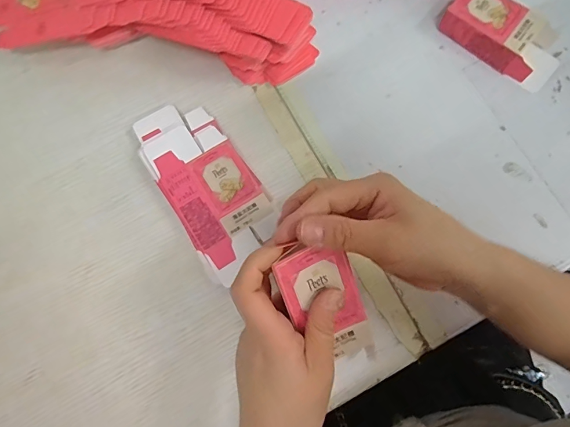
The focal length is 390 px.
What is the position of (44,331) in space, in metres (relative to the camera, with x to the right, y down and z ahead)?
(-0.236, 0.116, 0.397)

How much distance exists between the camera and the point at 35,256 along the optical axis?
16.15 inches

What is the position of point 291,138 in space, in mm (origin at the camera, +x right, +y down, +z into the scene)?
(8, -81, 420)

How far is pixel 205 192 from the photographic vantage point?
388 mm

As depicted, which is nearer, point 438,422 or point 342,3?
point 438,422

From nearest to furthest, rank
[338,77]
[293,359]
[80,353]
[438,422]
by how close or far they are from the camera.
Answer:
[293,359] < [438,422] < [80,353] < [338,77]

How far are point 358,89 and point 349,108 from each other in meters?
0.025

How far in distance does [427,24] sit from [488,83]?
0.097 m

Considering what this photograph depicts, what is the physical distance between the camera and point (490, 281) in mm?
240

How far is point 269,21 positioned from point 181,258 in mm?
253

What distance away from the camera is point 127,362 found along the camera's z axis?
0.386 m

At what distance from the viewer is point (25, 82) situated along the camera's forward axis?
1.458 feet

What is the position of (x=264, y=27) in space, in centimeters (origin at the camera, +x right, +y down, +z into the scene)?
(-1.9, -18.4, 38.7)

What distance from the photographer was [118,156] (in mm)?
432

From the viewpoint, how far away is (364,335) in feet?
1.219

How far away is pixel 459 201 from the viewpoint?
388 millimetres

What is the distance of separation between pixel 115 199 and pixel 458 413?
0.404 meters

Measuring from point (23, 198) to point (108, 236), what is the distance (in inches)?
3.74

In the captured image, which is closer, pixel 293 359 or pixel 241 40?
pixel 293 359

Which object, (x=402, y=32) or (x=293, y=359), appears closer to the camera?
(x=293, y=359)

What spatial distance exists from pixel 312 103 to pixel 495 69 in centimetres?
20.3

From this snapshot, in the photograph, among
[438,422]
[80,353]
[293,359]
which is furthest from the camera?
[80,353]

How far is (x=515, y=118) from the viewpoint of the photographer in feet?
1.324
